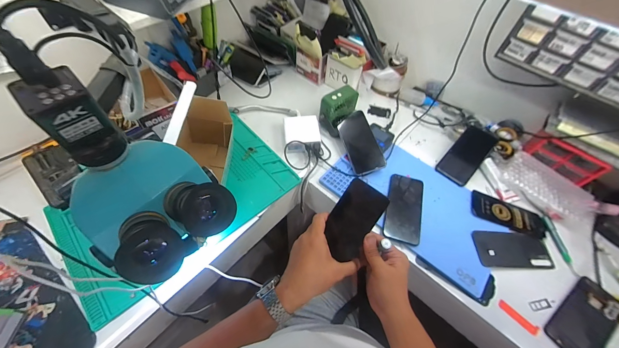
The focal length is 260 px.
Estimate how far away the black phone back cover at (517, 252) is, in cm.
54.0
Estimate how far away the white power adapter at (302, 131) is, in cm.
66.1
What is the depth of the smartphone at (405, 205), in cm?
57.0
